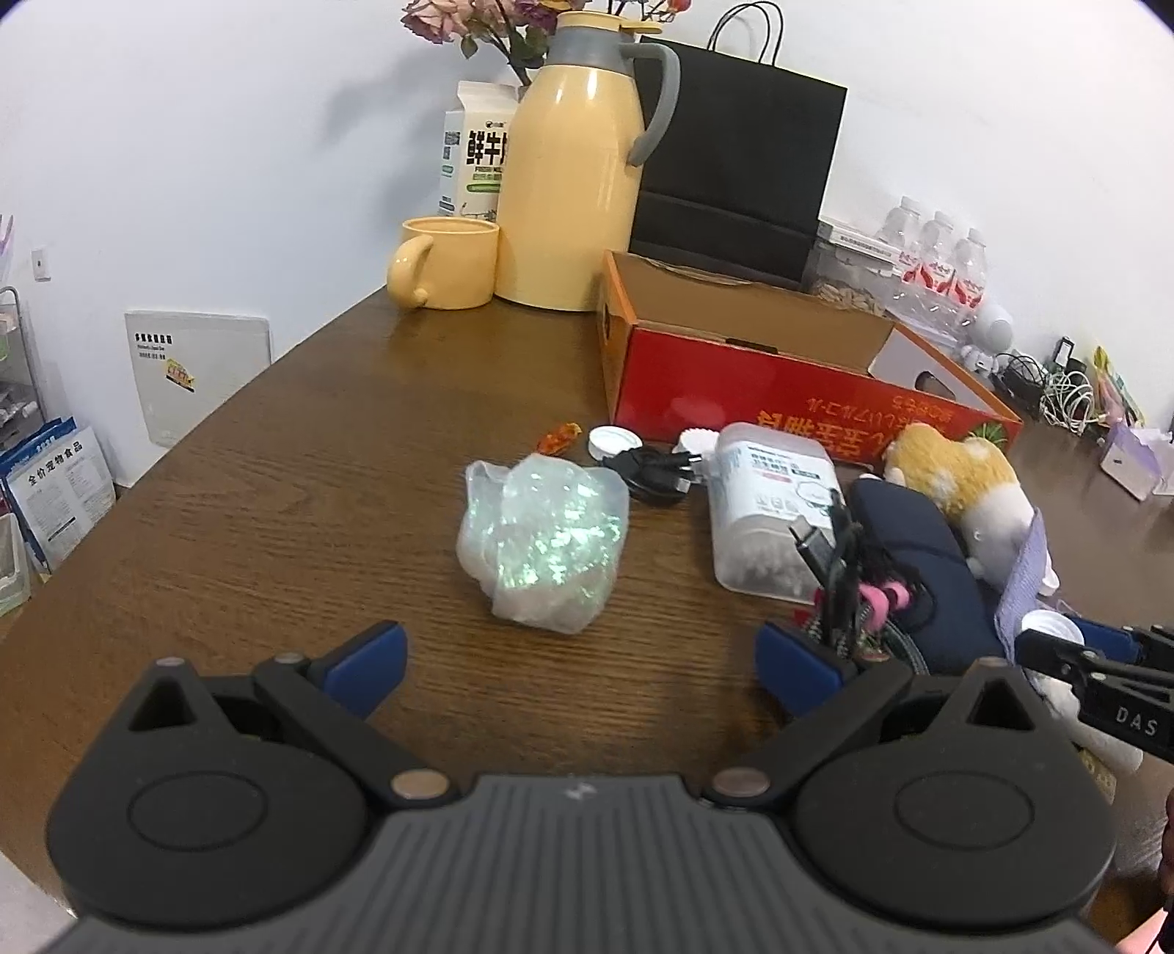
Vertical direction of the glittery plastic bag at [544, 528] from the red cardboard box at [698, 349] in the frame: down
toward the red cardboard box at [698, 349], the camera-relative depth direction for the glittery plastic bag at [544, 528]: farther
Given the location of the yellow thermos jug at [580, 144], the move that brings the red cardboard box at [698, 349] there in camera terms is 0.068 metres left, 0.238 metres up and 0.132 metres forward.
